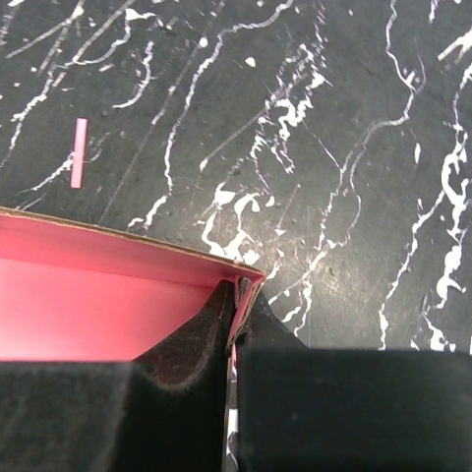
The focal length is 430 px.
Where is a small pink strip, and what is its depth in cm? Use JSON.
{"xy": [80, 120], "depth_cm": 21.3}
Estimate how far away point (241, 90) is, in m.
0.224
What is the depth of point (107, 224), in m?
0.212
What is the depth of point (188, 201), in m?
0.217
